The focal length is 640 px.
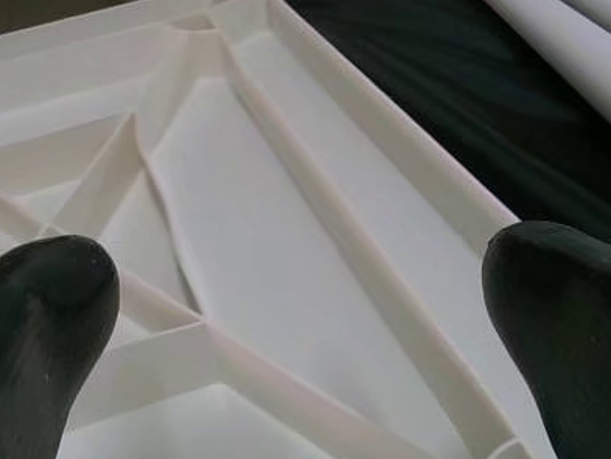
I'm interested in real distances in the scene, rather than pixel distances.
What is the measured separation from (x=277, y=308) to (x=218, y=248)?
0.138 ft

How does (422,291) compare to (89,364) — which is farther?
(422,291)

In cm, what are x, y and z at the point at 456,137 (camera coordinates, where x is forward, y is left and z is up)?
(29.4, -6.9, 4.2)

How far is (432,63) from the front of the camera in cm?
35.6

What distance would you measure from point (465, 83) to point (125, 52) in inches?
7.66

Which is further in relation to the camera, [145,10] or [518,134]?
[145,10]

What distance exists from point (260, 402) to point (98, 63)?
24.6 centimetres

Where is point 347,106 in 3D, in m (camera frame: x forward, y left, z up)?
(0.301, -0.020, 0.058)

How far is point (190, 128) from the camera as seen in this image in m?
0.320

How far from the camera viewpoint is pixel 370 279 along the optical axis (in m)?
0.224

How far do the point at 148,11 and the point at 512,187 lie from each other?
255mm

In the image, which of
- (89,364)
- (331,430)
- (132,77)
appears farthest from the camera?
(132,77)

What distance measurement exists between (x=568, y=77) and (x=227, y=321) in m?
0.219

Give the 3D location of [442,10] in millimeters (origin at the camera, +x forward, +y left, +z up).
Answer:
(415, -89, 143)

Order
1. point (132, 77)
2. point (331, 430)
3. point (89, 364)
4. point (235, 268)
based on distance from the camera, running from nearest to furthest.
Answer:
point (89, 364)
point (331, 430)
point (235, 268)
point (132, 77)

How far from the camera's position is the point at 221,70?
0.356 meters

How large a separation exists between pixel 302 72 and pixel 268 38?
0.194 ft

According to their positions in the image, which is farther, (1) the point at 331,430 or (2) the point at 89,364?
(1) the point at 331,430

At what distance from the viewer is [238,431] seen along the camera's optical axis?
192 mm

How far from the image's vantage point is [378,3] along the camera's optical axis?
43.2 cm

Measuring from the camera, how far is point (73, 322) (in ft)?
0.269

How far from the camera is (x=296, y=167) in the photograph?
27.9cm

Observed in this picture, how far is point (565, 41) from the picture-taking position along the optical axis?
0.329 meters
